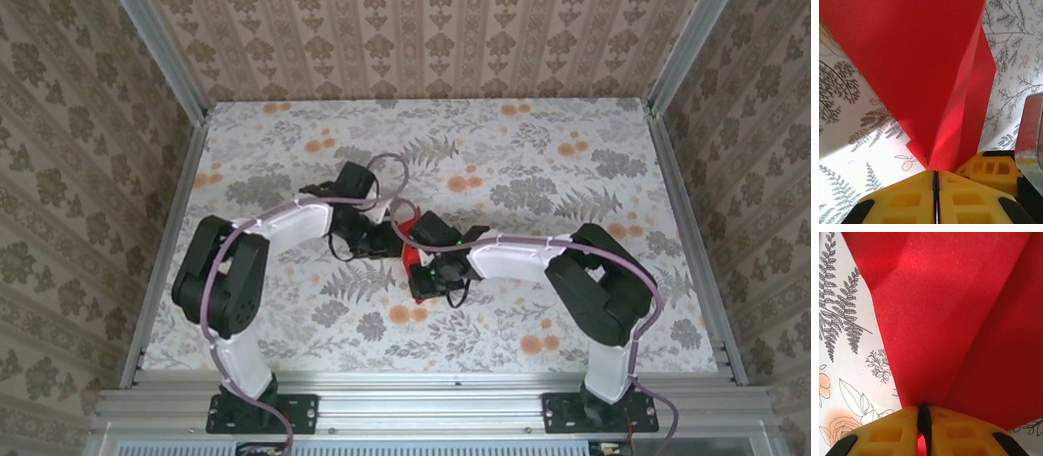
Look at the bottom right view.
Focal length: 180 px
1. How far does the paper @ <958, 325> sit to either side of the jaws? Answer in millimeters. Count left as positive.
-14
